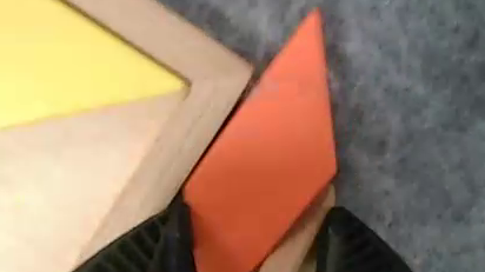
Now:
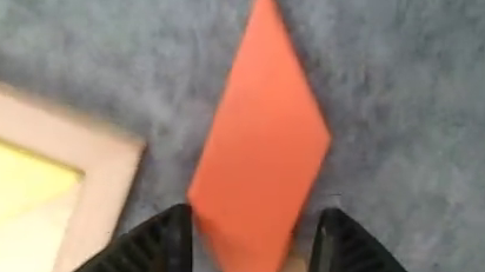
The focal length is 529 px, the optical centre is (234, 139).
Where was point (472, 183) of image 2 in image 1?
out of view
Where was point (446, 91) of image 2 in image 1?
out of view
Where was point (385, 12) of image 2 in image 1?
out of view
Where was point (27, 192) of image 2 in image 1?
[120, 90]
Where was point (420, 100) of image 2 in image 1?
out of view
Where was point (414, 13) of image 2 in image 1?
out of view
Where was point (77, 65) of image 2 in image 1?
out of view
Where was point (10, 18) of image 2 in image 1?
out of view
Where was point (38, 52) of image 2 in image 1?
out of view
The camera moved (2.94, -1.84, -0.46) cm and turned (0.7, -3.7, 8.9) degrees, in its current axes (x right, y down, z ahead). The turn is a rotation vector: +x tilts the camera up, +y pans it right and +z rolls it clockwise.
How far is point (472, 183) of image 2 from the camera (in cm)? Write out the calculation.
Same point in image 1: out of view, so can't triangulate
Depth by eye ≈ 12.9 cm
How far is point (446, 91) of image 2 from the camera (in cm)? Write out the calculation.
Same point in image 1: out of view, so can't triangulate
Depth by eye ≈ 12.5 cm
